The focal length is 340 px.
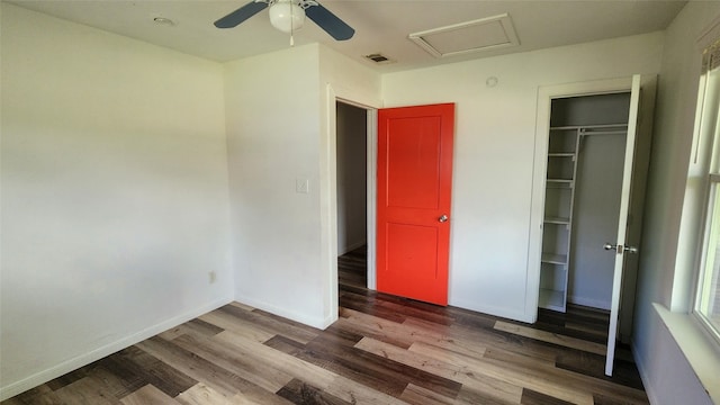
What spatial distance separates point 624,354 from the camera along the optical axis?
2.47m

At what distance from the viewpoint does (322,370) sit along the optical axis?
2330 millimetres

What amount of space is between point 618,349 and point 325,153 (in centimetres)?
271

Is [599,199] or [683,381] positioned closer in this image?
[683,381]

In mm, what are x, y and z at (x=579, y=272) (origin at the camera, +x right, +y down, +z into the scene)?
(2192, 701, 3361)

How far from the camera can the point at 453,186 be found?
10.4 feet

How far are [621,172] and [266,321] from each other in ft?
11.5

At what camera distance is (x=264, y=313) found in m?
3.18

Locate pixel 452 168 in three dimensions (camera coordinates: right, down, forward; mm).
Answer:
(856, -317, 3111)

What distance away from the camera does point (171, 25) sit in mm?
2223

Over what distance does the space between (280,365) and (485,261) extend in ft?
6.43

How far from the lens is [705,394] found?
1277 mm

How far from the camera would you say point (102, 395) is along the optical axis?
209 cm

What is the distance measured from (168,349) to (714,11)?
3.81m

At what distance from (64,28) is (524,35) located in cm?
304

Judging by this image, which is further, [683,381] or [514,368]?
[514,368]

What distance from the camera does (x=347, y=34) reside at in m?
1.66

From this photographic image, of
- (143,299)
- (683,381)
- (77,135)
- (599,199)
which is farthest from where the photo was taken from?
(599,199)

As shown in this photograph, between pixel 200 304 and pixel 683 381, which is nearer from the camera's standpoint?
pixel 683 381

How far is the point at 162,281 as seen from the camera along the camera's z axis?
2.83 m

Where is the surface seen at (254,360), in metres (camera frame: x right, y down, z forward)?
(-0.76, 1.15, 2.45)

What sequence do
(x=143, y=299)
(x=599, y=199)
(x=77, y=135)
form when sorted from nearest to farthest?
1. (x=77, y=135)
2. (x=143, y=299)
3. (x=599, y=199)

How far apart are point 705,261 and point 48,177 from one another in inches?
145
